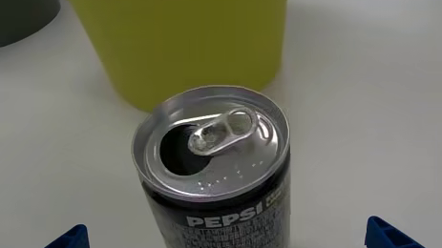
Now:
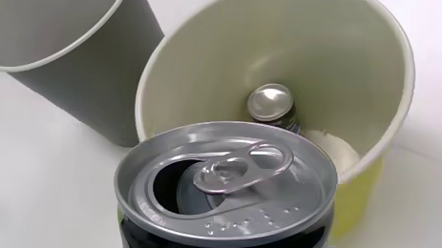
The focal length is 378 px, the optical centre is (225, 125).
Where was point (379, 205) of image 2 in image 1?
[294, 65]
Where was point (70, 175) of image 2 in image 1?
out of view
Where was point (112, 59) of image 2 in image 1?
out of view
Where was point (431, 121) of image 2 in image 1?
[341, 2]
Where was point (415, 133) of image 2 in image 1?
[326, 11]
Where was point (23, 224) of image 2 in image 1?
out of view
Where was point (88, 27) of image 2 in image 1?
out of view
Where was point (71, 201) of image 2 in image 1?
out of view
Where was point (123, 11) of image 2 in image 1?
out of view
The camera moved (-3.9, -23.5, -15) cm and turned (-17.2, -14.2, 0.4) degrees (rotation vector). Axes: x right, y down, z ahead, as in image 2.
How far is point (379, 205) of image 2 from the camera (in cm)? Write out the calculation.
Match in image 1: (294, 65)
Lens distortion: small
Without the rotation = (294, 65) rotated by (17.2, 14.2, -0.4) degrees = (411, -74)
Shift in y = -74 - 205 = -279 px
Pixels from centre = -74 - 125 = -199 px
Depth = (focal length * move down - pixels from centre * move ahead) / shift = (378 * (-23.5) - (-199) * (-15)) / (-279) = (-8883 - 2985) / (-279) = -11868 / (-279) = 42.5 cm
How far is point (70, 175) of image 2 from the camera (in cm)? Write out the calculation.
Match in image 1: out of view, so can't triangulate
Depth: about 58.1 cm
